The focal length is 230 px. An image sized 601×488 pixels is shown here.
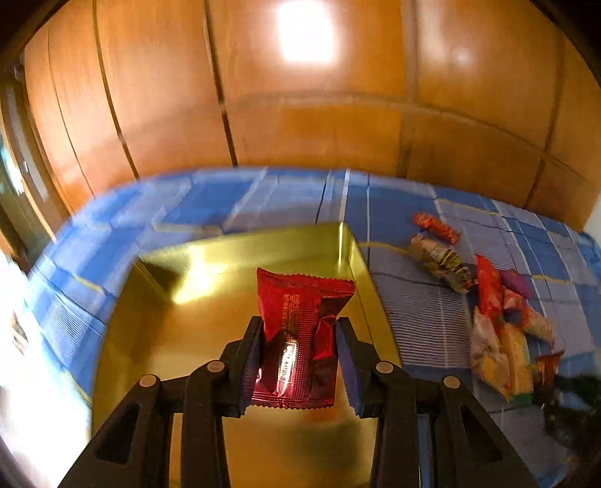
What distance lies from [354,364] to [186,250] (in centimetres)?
23.9

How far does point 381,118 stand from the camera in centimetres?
36.0

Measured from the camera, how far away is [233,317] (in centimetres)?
23.9

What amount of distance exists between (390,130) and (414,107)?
7.4cm

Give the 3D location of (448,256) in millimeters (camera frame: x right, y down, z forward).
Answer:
(176, -6, 230)

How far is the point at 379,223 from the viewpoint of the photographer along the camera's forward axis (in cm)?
31.8

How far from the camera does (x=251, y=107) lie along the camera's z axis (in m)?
0.39

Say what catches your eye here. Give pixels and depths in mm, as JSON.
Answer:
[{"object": "dark red snack packet", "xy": [301, 330], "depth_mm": 103}, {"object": "open gold-lined box", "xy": [188, 278], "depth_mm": 280}]

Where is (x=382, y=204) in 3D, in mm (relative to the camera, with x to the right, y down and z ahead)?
(136, -94, 351)

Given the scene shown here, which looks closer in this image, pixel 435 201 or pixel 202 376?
pixel 202 376

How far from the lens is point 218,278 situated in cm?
27.5

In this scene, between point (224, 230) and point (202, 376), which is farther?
point (224, 230)

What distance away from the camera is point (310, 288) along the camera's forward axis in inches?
4.47

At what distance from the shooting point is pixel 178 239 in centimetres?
34.0

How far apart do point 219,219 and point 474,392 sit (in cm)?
41.9

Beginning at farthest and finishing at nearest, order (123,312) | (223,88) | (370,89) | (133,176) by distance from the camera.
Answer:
(133,176) > (223,88) > (370,89) > (123,312)

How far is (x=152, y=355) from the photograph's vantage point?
20.8cm

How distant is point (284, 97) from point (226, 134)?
16.3 cm
